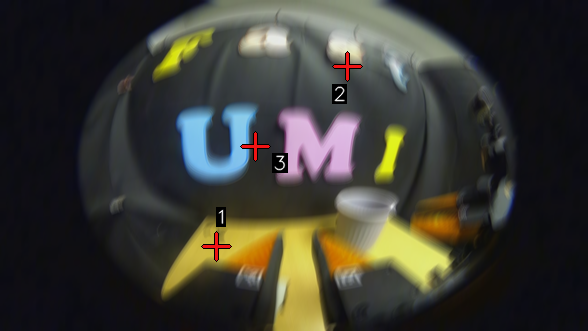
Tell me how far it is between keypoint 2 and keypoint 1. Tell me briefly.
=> Close to 1113 millimetres.
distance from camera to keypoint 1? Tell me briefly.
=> Approximately 483 millimetres.
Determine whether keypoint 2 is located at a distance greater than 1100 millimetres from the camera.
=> No
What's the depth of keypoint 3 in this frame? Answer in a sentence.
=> I'd estimate 555 millimetres.
